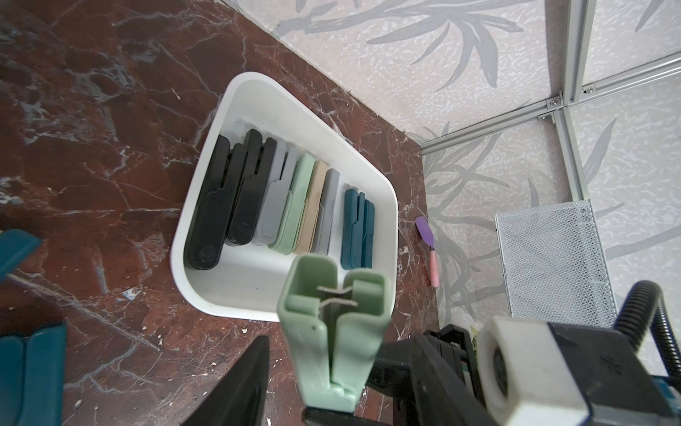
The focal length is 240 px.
Checking the white storage box at x=180, y=238 against the mint green pruning pliers at x=332, y=332, the farther from the camera turns out to be the white storage box.
Checking pixel x=562, y=241 against pixel x=87, y=325, the farther from the camera turns out to be pixel x=562, y=241.
Checking pixel x=400, y=71 against pixel x=350, y=34, the farther from the camera turns out to be pixel x=400, y=71.
Checking pixel x=317, y=378 against pixel x=531, y=87, the farther from the camera turns out to be pixel x=531, y=87.
The camera's distance to pixel x=182, y=75 comes out to 11.0 in.
The actual distance between the white storage box at x=180, y=238 and pixel x=562, y=241 is close to 30.8 in.
A string stretched from the mint green pruning pliers at x=332, y=332 to pixel x=317, y=378 would measure 1.4 in.
